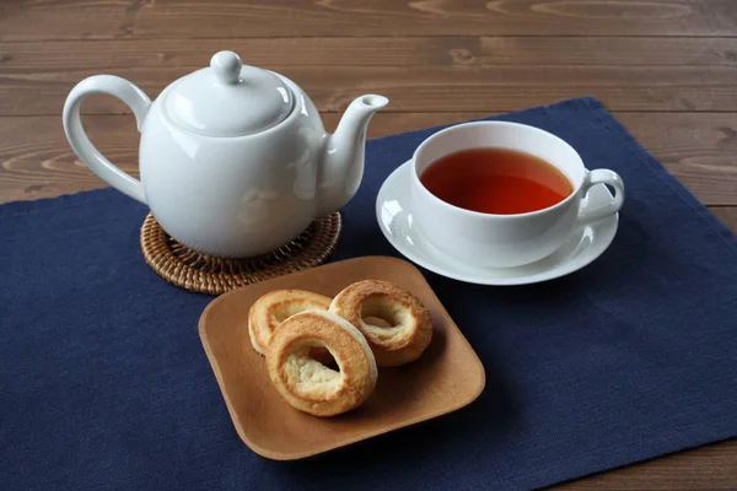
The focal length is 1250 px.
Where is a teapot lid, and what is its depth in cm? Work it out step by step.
Location: (229, 98)
Endpoints: (166, 101), (292, 96)
Span in pixels = sqrt((292 - 166)^2 + (101 - 96)^2) = 126 px
Actual span: about 7.6 cm
Depth = focal length * actual span / span in pixels = 1250 * 7.6 / 126 = 75.4 cm
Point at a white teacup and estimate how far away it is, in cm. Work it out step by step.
Location: (506, 230)
Endpoints: (413, 203), (622, 195)
Span in pixels = sqrt((622 - 413)^2 + (203 - 195)^2) = 209 px
Actual span: about 13.1 cm
Depth = focal length * actual span / span in pixels = 1250 * 13.1 / 209 = 78.3 cm
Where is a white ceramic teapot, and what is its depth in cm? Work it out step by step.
Location: (231, 155)
Endpoints: (64, 130), (361, 172)
Span in pixels = sqrt((361 - 64)^2 + (172 - 130)^2) = 300 px
Actual span: about 18.4 cm
Depth = focal length * actual span / span in pixels = 1250 * 18.4 / 300 = 76.7 cm
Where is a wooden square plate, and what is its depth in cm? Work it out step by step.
Location: (393, 387)
Endpoints: (214, 370), (482, 365)
Span in pixels = sqrt((482 - 214)^2 + (370 - 365)^2) = 268 px
Actual span: about 15.6 cm
Depth = focal length * actual span / span in pixels = 1250 * 15.6 / 268 = 72.8 cm
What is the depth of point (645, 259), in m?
0.836
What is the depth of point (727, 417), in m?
0.722
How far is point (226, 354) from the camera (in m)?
0.742
